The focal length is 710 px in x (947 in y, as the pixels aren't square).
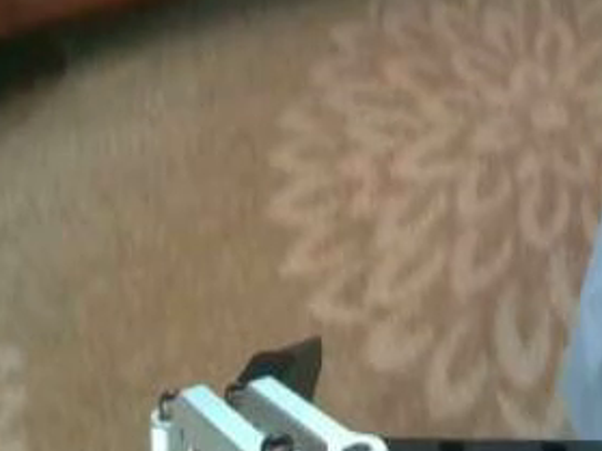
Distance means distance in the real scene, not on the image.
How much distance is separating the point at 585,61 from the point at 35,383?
0.44 meters

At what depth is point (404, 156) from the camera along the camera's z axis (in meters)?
0.53

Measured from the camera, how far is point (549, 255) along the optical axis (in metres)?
0.45

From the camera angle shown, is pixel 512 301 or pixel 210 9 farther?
pixel 210 9

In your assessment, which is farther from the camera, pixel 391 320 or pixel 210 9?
pixel 210 9

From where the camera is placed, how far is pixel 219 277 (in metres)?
0.51

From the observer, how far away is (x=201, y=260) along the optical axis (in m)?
0.52

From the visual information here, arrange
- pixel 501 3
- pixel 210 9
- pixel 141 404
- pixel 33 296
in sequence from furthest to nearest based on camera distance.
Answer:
1. pixel 210 9
2. pixel 501 3
3. pixel 33 296
4. pixel 141 404

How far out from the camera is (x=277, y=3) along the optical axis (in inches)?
26.91

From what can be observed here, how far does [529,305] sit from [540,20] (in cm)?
24.5

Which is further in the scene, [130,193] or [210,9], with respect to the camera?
[210,9]

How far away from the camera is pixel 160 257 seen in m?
0.53

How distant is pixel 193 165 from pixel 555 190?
281 mm

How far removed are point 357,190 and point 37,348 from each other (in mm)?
223

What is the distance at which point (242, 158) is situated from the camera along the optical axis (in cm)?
57.0

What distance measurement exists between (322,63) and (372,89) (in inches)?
2.24

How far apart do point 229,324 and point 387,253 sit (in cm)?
10.8

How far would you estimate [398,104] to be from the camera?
1.859ft

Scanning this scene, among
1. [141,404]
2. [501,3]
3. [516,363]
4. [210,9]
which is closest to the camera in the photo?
[516,363]

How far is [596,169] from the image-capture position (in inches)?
19.01

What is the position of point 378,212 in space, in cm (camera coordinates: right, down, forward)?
(5.7, -0.7, 50.5)

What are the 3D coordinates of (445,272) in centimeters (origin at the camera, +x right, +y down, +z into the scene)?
(9.7, 2.4, 46.3)

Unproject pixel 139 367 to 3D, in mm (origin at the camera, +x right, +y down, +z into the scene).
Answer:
(-97, 65, 481)
